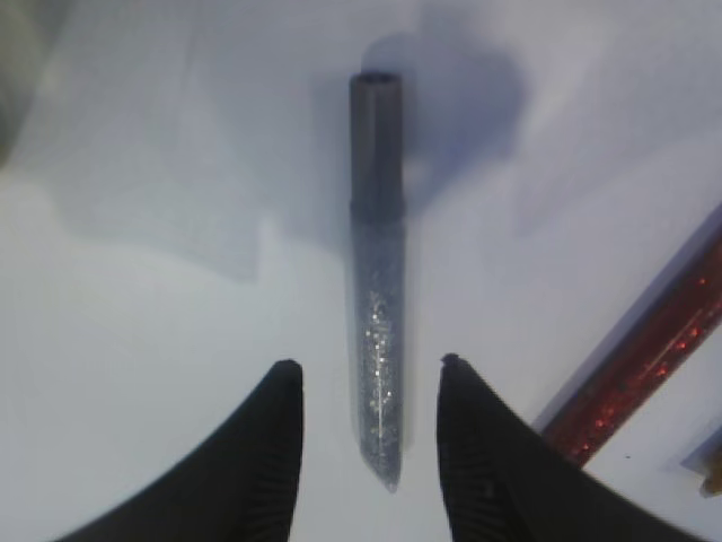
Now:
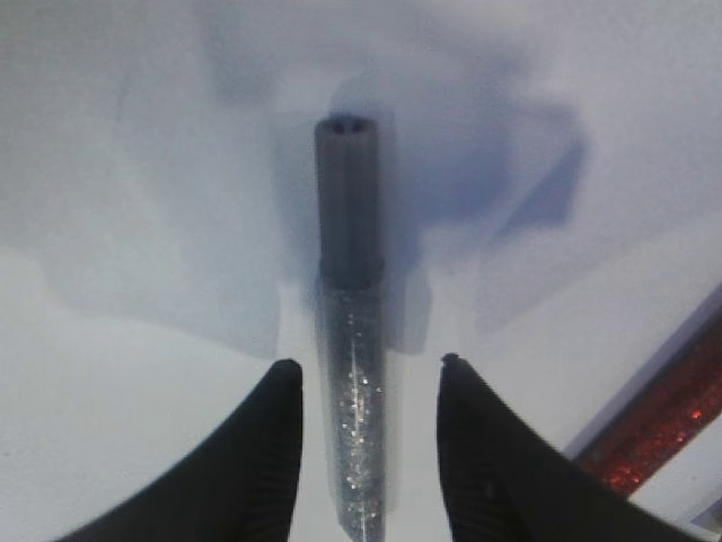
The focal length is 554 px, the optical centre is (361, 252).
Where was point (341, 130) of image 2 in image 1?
[372, 81]
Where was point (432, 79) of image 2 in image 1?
[451, 38]
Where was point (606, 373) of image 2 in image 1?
[600, 311]
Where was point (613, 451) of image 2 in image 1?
[605, 383]
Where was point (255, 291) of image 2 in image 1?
[292, 229]
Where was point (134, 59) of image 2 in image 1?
[201, 18]
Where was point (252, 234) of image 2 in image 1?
[292, 176]
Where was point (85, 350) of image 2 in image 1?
[142, 281]
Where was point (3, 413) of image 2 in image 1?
[66, 340]
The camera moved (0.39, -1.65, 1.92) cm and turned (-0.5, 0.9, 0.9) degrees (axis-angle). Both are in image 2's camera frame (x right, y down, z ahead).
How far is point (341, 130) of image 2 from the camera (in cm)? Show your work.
Same point in image 1: (372, 81)
Lens distortion: small
With the camera's turn undone = (372, 81) rotated by (0.5, -0.9, -0.9) degrees = (361, 76)
Disparity in y = 76 - 130 = -54 px
Pixels from centre = 76 - 252 = -176 px
Depth = (focal length * move down - pixels from centre * move ahead) / disparity = (554 * (-1.65) - (-176) * 1.92) / (-54) = (-914.1 - (-337.92)) / (-54) = -576.18 / (-54) = 10.7 cm
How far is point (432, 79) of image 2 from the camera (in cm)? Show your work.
Same point in image 1: (451, 38)
Lens distortion: small
With the camera's turn undone = (451, 38) rotated by (0.5, -0.9, -0.9) degrees = (439, 32)
Disparity in y = 32 - 79 = -47 px
Pixels from centre = 32 - 252 = -220 px
Depth = (focal length * move down - pixels from centre * move ahead) / disparity = (554 * (-1.65) - (-220) * 1.92) / (-47) = (-914.1 - (-422.4)) / (-47) = -491.7 / (-47) = 10.5 cm
